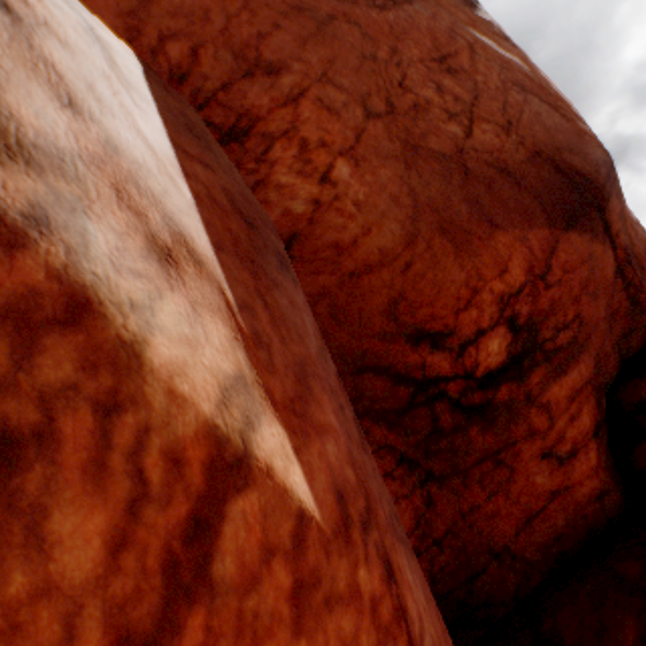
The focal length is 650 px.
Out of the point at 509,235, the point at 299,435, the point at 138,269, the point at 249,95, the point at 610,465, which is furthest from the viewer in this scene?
the point at 610,465

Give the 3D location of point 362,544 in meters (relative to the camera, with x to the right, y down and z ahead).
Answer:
(0.22, 1.07, 3.32)

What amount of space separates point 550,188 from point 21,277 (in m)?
8.56

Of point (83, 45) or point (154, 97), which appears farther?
point (154, 97)

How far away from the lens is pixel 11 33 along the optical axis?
2.41 metres

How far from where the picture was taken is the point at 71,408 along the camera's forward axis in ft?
6.26

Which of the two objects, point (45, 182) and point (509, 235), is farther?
point (509, 235)

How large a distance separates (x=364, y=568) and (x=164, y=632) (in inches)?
52.3

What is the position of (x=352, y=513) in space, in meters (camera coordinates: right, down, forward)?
(0.17, 0.95, 3.41)

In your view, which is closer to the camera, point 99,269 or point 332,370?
point 99,269

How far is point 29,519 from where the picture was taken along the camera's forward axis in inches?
68.4

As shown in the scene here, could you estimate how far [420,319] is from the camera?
770 cm

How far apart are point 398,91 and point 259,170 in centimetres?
266

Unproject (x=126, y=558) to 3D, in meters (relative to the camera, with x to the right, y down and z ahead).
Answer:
(-0.53, 0.64, 1.97)

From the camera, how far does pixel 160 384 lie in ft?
7.31

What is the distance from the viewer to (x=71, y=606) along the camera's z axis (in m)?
1.79

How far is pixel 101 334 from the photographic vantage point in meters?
2.05

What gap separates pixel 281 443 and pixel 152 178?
1.36 metres

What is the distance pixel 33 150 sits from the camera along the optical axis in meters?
2.14

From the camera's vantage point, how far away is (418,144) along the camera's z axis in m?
8.20

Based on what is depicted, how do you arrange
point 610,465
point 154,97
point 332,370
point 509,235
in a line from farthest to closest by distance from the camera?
point 610,465 → point 509,235 → point 332,370 → point 154,97

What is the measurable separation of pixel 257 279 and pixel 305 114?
3898 mm

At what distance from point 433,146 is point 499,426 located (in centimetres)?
379
